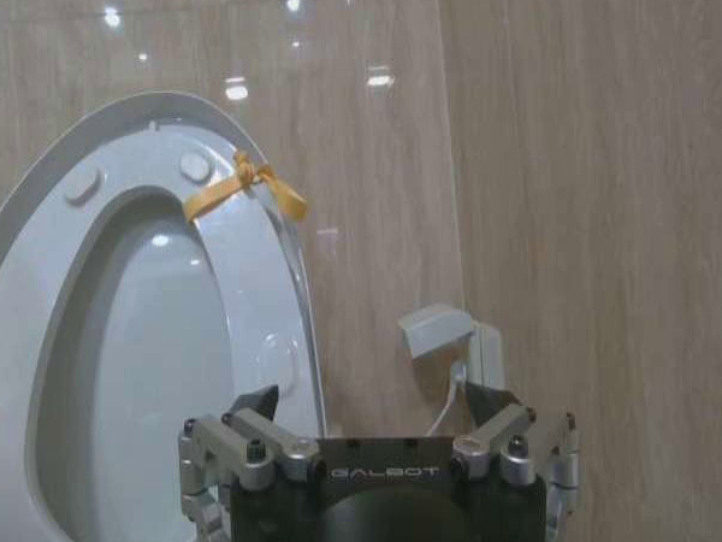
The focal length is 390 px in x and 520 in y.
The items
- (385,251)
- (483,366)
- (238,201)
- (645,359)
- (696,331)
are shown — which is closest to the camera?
(696,331)

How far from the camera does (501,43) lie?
1.882 feet

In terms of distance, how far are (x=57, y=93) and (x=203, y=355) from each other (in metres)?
0.527

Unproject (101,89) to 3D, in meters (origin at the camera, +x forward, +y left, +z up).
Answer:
(0.692, 0.459, 0.240)

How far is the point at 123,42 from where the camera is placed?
702 mm

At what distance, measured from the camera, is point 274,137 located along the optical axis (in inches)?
27.63

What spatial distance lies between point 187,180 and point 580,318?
0.464m

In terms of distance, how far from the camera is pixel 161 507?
1.321 ft

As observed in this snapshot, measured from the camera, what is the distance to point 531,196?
0.526 m

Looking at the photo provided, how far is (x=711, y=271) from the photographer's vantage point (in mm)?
286

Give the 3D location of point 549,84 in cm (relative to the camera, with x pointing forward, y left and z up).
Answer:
(46.7, -22.4, 16.5)

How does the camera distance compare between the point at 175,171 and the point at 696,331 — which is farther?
the point at 175,171

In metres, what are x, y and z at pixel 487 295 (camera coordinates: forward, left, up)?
(0.677, -0.219, -0.032)

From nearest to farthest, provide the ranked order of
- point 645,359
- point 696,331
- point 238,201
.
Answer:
point 696,331 → point 645,359 → point 238,201

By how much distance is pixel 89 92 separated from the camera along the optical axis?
2.262ft

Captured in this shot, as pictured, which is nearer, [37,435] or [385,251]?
[37,435]

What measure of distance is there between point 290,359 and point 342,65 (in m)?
0.504

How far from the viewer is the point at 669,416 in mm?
332

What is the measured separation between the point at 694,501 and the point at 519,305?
0.286 metres

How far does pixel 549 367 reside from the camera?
1.687 ft

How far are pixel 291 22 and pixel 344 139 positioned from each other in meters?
0.193

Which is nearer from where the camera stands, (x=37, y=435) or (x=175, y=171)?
(x=37, y=435)

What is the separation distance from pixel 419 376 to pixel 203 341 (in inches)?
14.49
